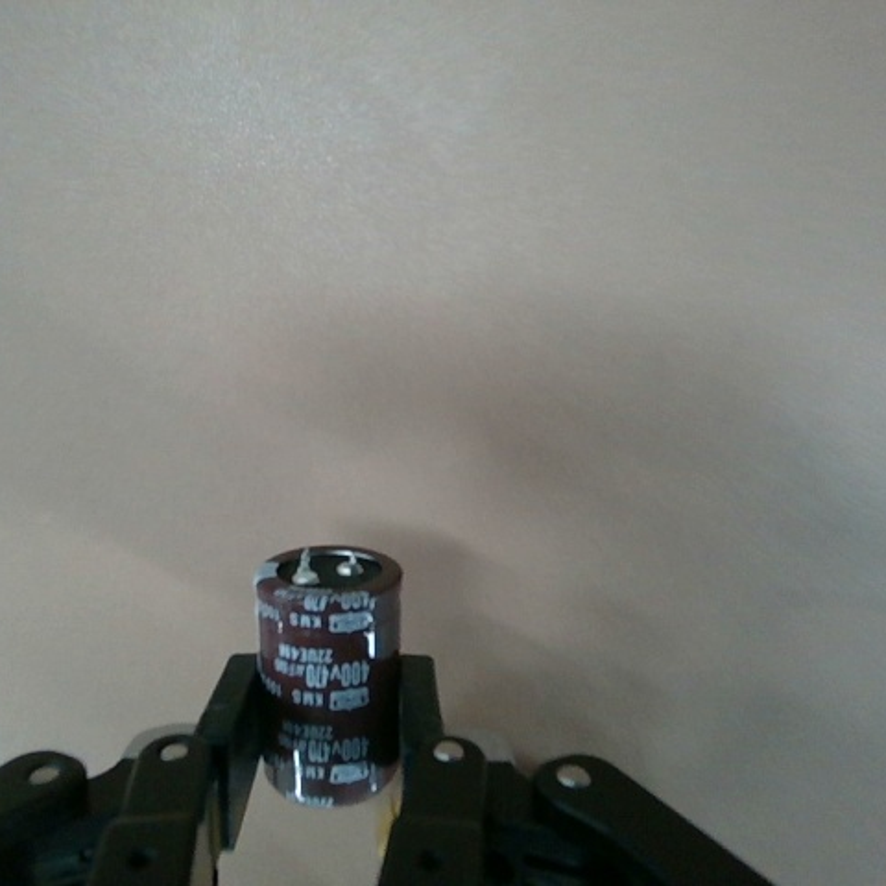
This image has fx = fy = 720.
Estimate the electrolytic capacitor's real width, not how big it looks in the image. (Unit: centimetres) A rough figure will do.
3 cm.
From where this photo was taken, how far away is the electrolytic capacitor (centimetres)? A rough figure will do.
14 cm.
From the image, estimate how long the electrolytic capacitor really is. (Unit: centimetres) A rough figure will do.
5 cm.
